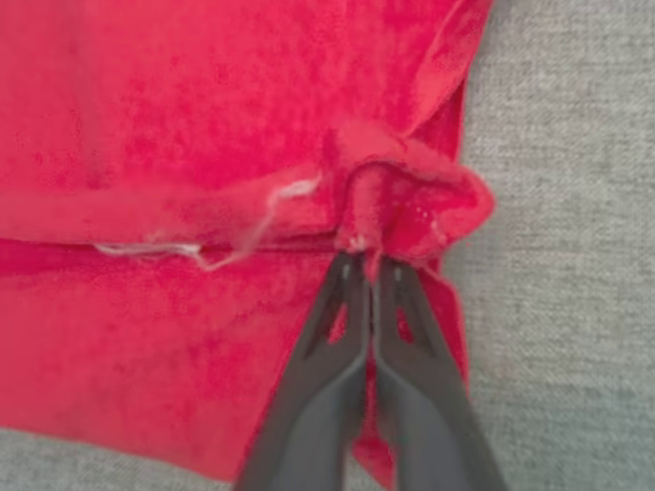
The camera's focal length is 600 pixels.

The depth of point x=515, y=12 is 0.121 meters.
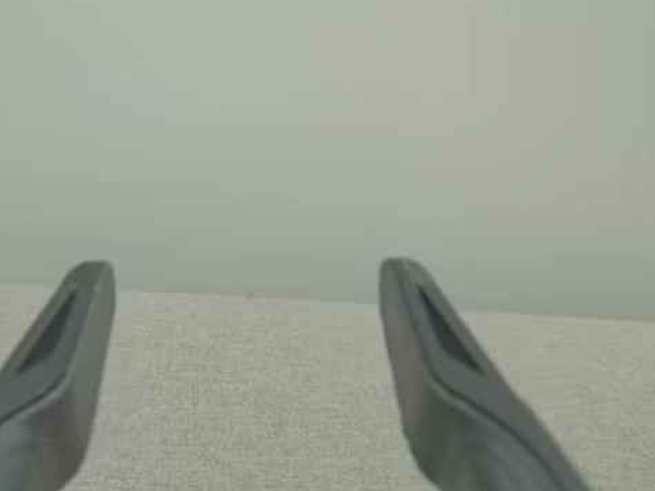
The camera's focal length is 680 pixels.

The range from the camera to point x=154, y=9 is 0.622 meters.
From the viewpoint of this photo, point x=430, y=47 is 0.665 meters away.
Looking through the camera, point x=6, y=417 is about 0.071 meters away.
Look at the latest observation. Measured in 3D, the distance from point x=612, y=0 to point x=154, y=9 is 0.423 meters.
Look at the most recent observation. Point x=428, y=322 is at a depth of 0.095 meters.
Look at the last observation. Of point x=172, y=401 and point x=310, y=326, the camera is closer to point x=172, y=401.
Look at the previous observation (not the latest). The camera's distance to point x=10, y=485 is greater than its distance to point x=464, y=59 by 0.030 meters.
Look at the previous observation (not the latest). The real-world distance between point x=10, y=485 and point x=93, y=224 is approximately 0.067 meters.
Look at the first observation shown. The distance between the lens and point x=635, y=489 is 0.102 meters.
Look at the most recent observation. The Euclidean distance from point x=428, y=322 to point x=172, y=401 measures 0.302 meters.
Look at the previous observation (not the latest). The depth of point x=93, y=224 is 0.141 meters.
